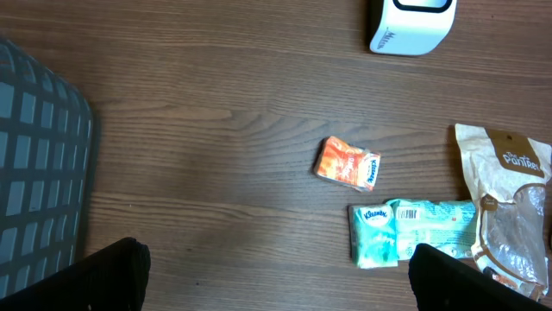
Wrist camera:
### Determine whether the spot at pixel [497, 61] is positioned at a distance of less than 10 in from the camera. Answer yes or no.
No.

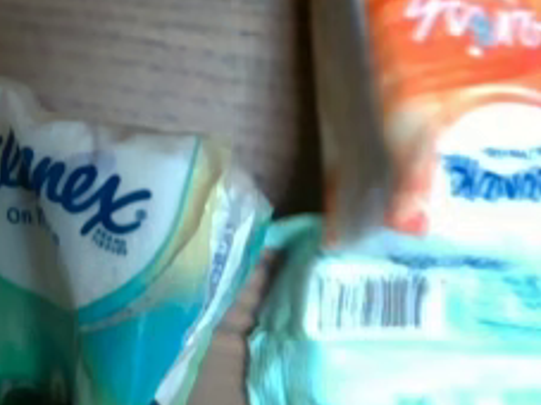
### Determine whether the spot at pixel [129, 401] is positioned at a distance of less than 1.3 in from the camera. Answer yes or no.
No.

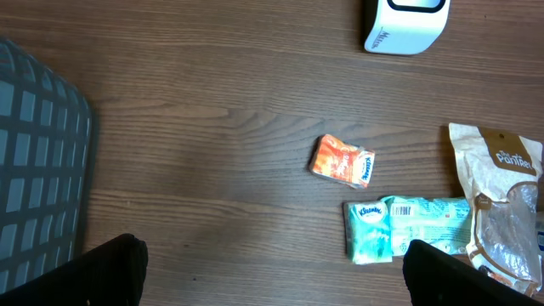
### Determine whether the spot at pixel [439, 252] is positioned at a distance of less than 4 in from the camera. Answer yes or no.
Yes.

